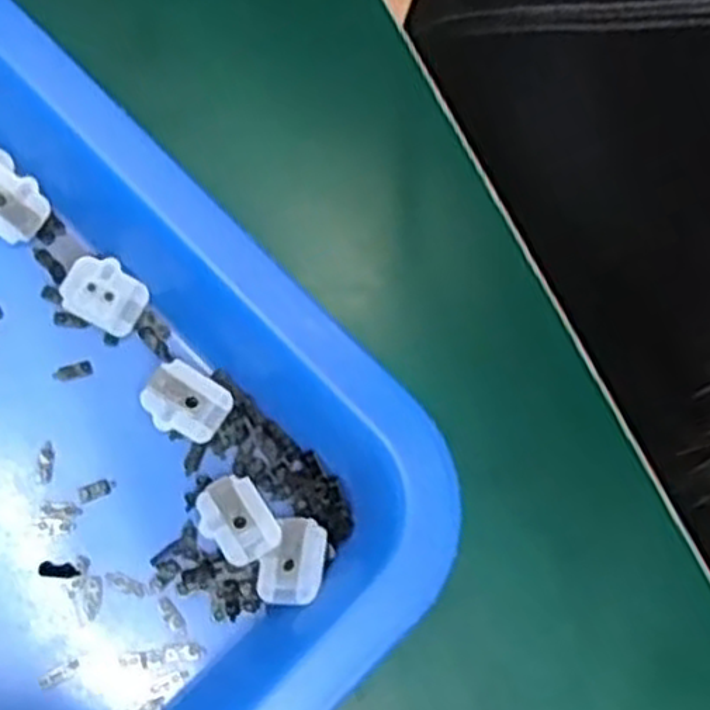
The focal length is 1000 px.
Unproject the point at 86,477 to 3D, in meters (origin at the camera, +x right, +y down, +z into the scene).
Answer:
(-0.069, 0.032, 0.250)

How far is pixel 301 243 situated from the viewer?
0.291m

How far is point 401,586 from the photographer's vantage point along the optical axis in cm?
23.2

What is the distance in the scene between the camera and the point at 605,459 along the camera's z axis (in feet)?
0.898

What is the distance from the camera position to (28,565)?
0.241 meters

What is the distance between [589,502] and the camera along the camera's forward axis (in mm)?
269

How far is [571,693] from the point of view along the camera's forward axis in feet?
0.853

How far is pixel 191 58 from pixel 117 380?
0.322 ft

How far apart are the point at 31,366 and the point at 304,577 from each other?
8.9cm

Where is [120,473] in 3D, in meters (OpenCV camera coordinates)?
(-0.061, 0.031, 0.252)

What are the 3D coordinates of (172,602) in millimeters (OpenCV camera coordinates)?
(-46, 63, 247)

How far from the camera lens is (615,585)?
0.267 metres

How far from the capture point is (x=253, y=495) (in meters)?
0.251

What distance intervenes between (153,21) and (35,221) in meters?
0.072

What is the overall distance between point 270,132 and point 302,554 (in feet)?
0.403

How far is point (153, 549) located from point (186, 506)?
14 millimetres

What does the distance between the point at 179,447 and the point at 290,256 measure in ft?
0.222

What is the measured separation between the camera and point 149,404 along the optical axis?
25.2 centimetres
